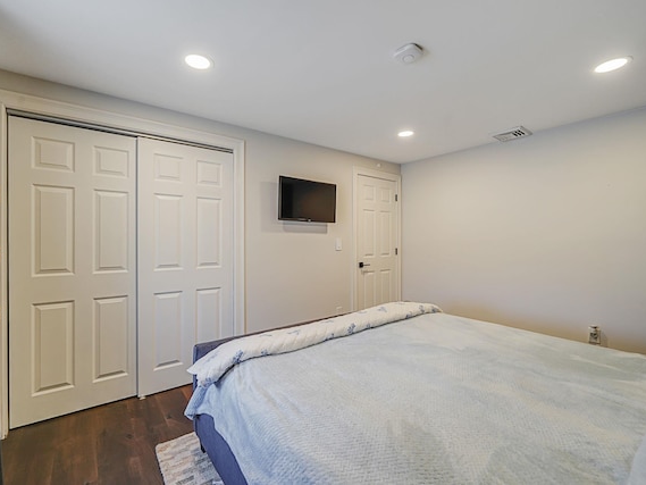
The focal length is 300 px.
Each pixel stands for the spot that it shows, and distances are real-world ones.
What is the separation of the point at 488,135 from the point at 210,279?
305 cm

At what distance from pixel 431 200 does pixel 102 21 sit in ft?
11.5

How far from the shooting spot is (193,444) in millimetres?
1795

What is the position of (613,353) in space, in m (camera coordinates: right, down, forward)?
(1.61, 0.62, 1.70)

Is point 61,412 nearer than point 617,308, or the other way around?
point 61,412

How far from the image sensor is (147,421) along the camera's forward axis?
2.02m

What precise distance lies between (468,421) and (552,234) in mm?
2606

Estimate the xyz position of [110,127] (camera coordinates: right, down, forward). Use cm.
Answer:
(-158, -85, 218)

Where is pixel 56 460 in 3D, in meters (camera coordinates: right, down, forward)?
(-1.50, 1.23, 1.65)

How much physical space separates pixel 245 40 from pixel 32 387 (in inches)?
102

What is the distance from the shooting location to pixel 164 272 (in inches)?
95.5

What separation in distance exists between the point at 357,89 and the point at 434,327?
1.77 meters

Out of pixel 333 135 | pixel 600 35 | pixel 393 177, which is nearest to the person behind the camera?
pixel 600 35

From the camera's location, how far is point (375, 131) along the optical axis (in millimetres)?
2948

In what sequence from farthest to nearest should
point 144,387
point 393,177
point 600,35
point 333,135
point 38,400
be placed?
point 393,177 > point 333,135 > point 144,387 > point 38,400 > point 600,35

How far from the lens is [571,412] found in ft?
3.68

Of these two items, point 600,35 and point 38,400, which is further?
point 38,400

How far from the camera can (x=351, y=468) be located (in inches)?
32.5

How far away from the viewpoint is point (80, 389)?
2.11m

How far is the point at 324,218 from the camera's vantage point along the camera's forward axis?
3333 millimetres

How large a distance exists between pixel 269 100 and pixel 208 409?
207cm

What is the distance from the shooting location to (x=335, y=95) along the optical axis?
7.27ft
